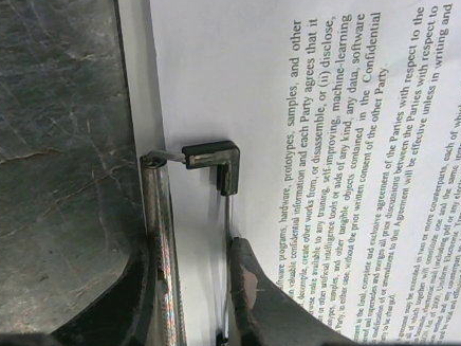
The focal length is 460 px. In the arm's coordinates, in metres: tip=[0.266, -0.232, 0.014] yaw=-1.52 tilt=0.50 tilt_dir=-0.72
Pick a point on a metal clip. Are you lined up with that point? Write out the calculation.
Metal clip: at (216, 156)
Spot straight below the gripper: (194, 242)
Offset right in the image ~ 0.005 m
Offset up in the image ~ 0.034 m
Image right, in the arm's axes = (cos(yaw), sin(yaw)) = (cos(-1.52), sin(-1.52)) = (0.051, -0.999)
Image up, in the arm's axes = (-sin(yaw), cos(yaw)) = (0.999, 0.051)
Move = offset right * image right + offset up * image up = 0.005 * (0.051, -0.999) + 0.034 * (0.999, 0.051) = (0.034, -0.003) m
Goal = tip + move = (0.266, -0.232) + (0.034, -0.003) = (0.300, -0.235) m
Length of the move = sqrt(0.034**2 + (-0.003)**2) = 0.034 m
Lined up (within 0.02 m)? 0.034 >= 0.02, so no
